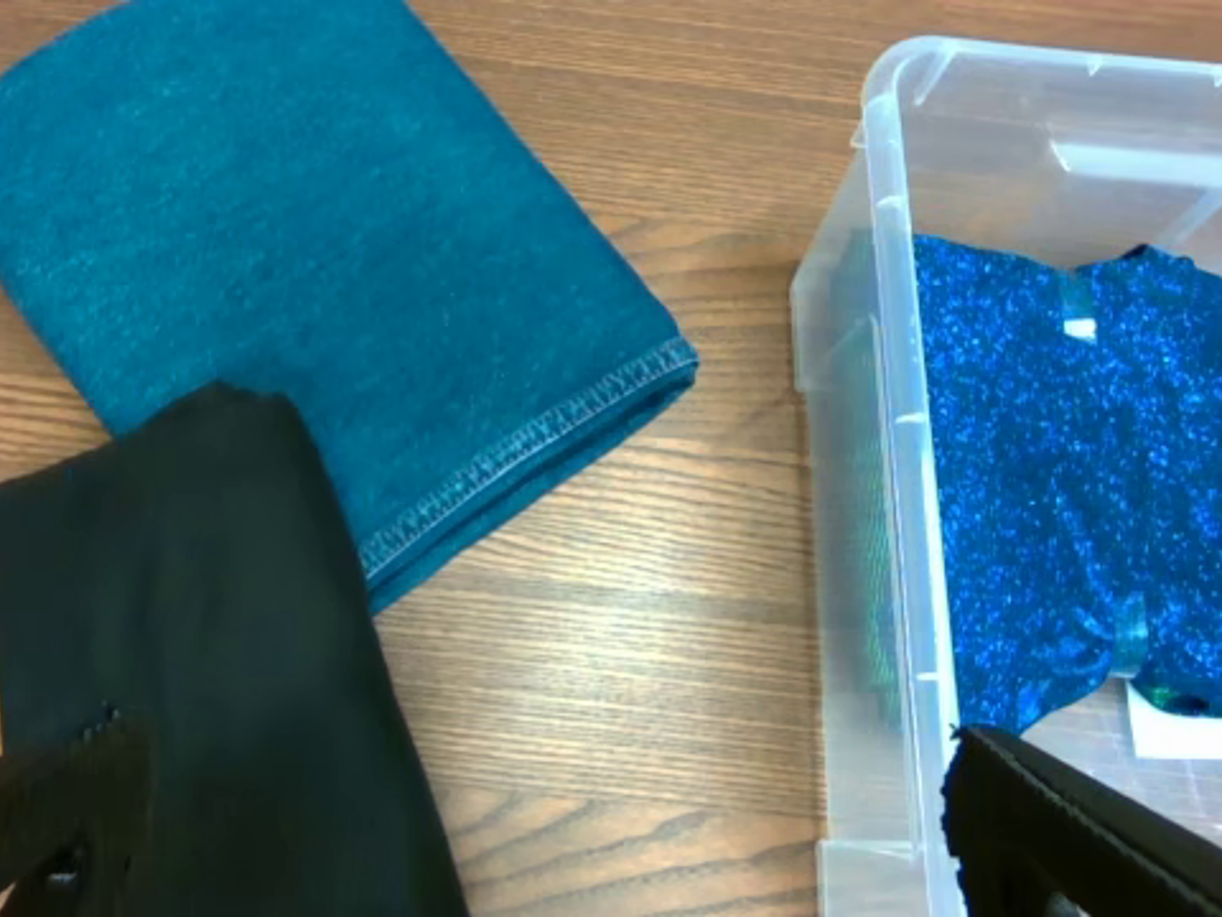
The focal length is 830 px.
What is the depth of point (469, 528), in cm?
36.2
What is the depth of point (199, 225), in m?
0.356
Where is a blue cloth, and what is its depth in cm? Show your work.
Location: (250, 199)
Edges: (113, 429), (491, 107)
Apparent size = sqrt((491 - 113)^2 + (429 - 107)^2) = 497 px
Physical size: about 21.9 cm
Distance = focal length * physical size / apparent size = 830 * 21.9 / 497 = 36.6 cm
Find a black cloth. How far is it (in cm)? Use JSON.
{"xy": [166, 551], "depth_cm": 29.0}
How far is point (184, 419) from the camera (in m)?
0.292
